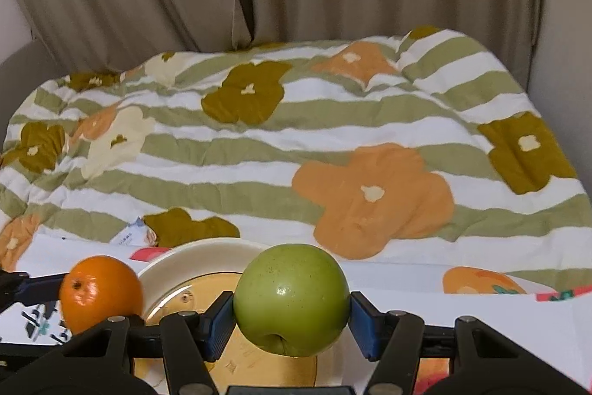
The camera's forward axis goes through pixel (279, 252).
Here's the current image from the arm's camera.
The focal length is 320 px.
Q: Using the camera axes x right, y down, z forward, what are the x, y, z coordinates of the green apple in millimeters?
A: 2, 27, 117
